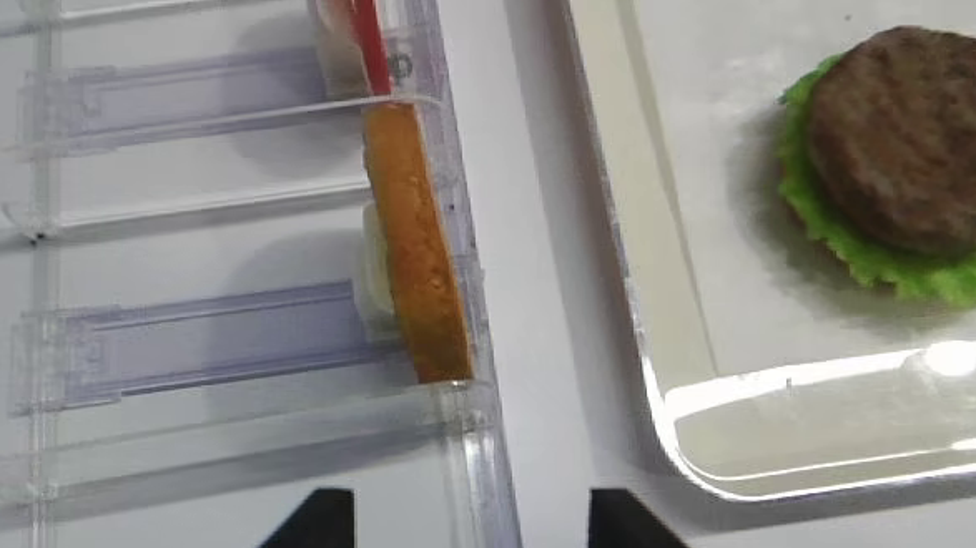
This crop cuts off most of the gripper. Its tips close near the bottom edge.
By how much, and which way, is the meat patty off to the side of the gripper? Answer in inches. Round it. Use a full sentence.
The left/right displacement of the meat patty relative to the tool tip is 6 inches to the right.
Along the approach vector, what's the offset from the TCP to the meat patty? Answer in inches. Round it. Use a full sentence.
The fingertips would come level with the meat patty after a forward move of 8 inches.
